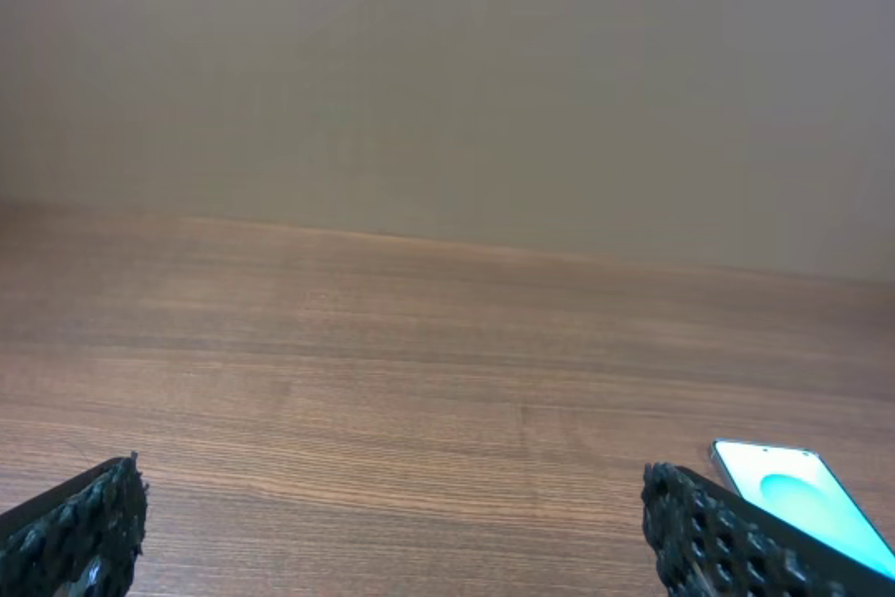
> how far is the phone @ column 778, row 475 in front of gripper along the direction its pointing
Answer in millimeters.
181 millimeters.
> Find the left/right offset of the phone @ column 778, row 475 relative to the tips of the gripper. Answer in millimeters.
Something like 234 millimeters right.
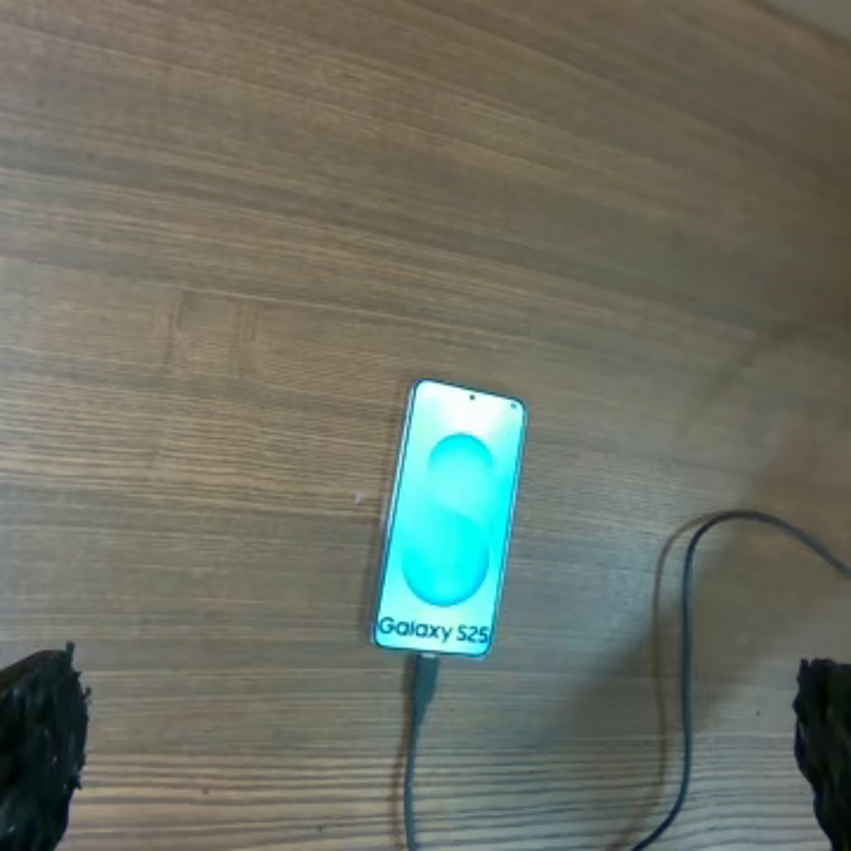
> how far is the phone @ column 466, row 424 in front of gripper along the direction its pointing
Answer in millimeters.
312 millimeters.
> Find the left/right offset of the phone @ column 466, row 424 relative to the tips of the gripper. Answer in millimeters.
Something like 6 millimeters right.
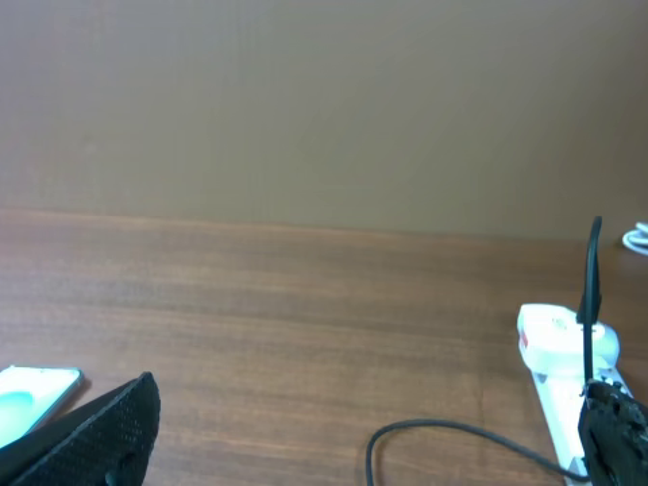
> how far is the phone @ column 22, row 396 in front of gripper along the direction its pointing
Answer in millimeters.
174 millimeters.
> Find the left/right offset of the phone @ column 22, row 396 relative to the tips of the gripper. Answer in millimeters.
Something like 263 millimeters left.
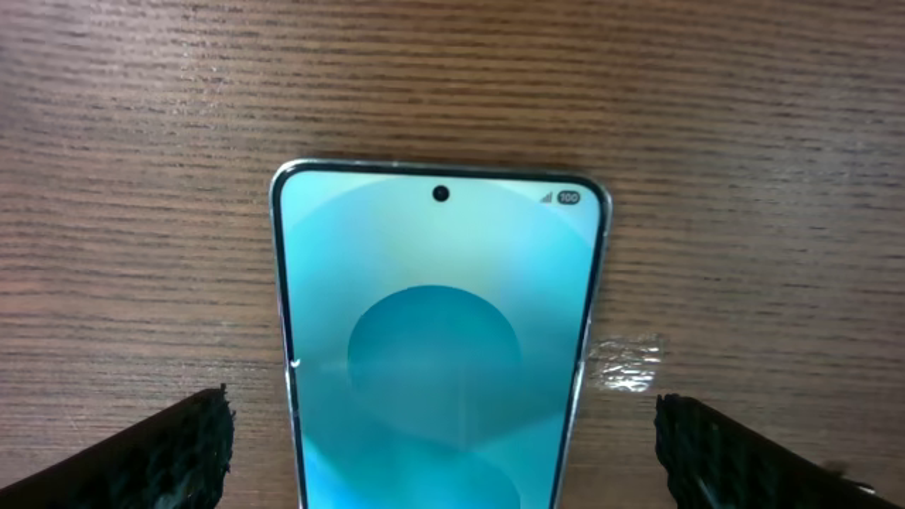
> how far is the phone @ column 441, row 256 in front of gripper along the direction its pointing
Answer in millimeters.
18 millimeters.
